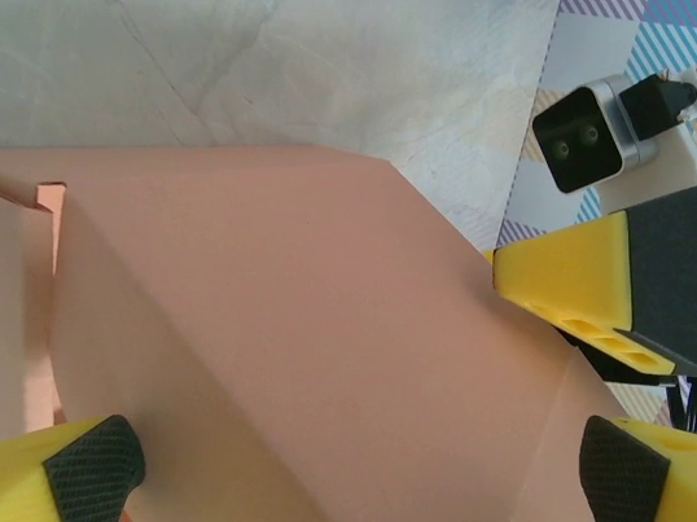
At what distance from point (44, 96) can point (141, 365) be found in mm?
79

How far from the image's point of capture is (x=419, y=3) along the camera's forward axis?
0.269 meters

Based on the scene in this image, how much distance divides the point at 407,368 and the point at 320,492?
0.041 m

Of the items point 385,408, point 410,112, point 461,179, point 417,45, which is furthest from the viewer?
point 461,179

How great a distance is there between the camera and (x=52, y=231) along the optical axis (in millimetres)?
99

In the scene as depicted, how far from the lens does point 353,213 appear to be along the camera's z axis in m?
0.160

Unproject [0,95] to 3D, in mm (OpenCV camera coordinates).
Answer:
(-81, -39, 117)

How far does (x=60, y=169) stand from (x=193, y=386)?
0.057 m

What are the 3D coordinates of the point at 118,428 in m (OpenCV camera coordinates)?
(-0.040, 0.029, 0.090)

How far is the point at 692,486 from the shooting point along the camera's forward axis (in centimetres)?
6.5

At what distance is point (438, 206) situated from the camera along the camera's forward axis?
406mm

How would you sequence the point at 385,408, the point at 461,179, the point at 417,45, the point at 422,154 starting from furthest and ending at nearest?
the point at 461,179, the point at 422,154, the point at 417,45, the point at 385,408

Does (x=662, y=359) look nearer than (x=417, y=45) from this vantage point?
Yes

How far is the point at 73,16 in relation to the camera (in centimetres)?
12.4

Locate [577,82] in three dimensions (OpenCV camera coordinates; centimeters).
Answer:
(27.3, -21.4, 59.8)

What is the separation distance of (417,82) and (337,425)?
25.3 cm

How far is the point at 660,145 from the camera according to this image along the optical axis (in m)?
0.207

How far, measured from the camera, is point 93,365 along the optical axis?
10.0 centimetres

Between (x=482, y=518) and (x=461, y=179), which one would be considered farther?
(x=461, y=179)

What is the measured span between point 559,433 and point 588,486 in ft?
0.112

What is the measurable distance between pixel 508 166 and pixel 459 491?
0.515 metres

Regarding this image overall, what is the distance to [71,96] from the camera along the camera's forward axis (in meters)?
0.131

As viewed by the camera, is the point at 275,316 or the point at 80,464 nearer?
the point at 80,464
